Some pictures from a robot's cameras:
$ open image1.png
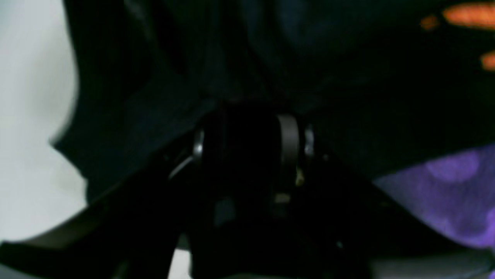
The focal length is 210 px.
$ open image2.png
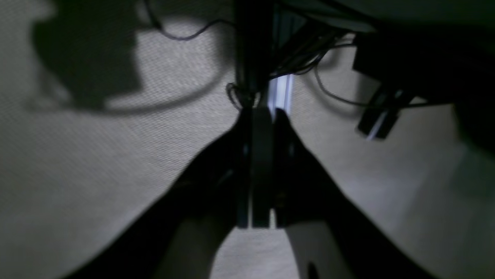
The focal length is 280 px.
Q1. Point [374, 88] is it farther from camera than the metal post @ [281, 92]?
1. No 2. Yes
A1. 2. Yes

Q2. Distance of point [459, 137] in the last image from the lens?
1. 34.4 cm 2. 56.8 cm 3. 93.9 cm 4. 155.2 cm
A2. 3. 93.9 cm

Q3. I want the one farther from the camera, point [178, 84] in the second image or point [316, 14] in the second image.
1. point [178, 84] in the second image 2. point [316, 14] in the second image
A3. 1. point [178, 84] in the second image

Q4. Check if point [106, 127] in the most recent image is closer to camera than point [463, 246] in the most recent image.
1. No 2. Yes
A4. 2. Yes

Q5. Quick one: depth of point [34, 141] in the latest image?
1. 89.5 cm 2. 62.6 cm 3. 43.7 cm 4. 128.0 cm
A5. 2. 62.6 cm

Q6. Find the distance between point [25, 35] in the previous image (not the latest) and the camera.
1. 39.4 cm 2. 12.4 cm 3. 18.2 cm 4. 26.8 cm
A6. 3. 18.2 cm

